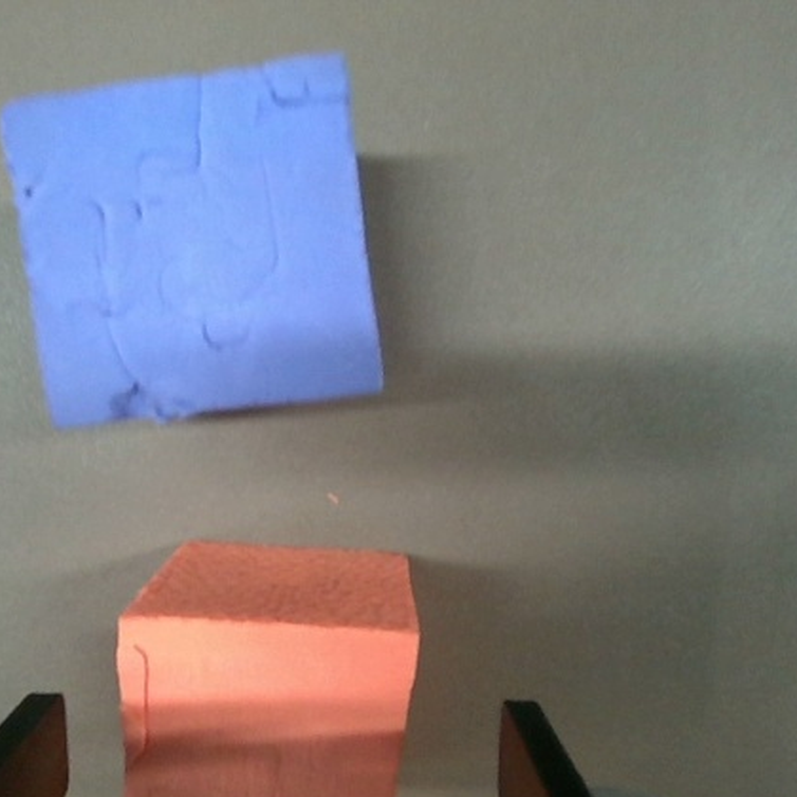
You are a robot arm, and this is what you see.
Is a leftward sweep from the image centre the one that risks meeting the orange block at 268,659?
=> yes
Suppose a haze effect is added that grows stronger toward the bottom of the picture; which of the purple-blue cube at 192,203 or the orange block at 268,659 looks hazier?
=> the orange block
